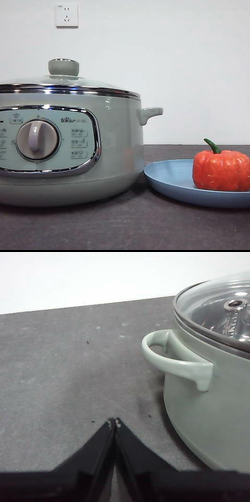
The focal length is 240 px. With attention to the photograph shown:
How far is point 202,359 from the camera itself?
185mm

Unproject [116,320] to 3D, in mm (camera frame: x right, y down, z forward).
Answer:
(-23, -144, 611)

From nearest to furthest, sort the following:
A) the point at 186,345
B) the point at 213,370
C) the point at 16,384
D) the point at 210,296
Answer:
the point at 213,370 → the point at 186,345 → the point at 210,296 → the point at 16,384

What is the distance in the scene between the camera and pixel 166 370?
0.608ft

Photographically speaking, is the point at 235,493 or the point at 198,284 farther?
the point at 198,284

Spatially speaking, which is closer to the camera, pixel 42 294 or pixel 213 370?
pixel 213 370

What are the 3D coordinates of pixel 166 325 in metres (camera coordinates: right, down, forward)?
(0.096, -0.120, 0.562)

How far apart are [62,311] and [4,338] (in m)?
0.209

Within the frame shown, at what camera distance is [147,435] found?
28.4cm

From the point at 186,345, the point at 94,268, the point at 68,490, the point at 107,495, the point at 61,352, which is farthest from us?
the point at 94,268

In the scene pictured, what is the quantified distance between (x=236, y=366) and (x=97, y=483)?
0.126 metres

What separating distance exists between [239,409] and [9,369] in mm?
393

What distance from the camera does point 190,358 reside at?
0.632ft

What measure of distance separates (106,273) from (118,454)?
27.19 inches

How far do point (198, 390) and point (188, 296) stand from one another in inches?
4.60

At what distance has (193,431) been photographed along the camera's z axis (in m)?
0.222

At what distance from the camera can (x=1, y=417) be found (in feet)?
1.054

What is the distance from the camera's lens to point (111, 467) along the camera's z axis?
0.115m

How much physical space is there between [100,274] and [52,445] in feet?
1.881

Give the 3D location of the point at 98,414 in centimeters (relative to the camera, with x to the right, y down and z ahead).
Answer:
(-3.6, 5.0, 31.8)

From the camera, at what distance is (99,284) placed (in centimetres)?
71.6

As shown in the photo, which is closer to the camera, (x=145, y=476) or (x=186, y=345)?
(x=145, y=476)

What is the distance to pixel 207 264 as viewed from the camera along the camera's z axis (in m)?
0.733
